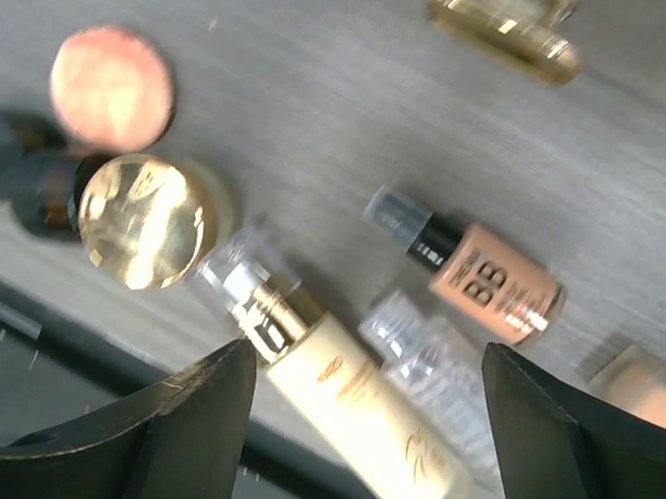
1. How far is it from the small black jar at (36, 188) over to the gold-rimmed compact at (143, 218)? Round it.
Best guess: 2 in.
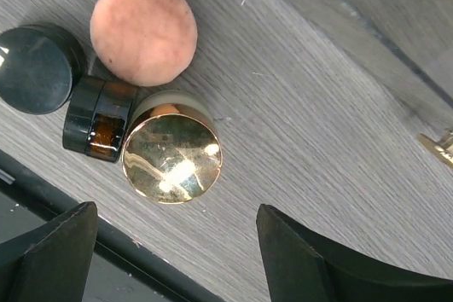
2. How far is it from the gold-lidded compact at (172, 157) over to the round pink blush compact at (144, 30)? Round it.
Best guess: 3 in.
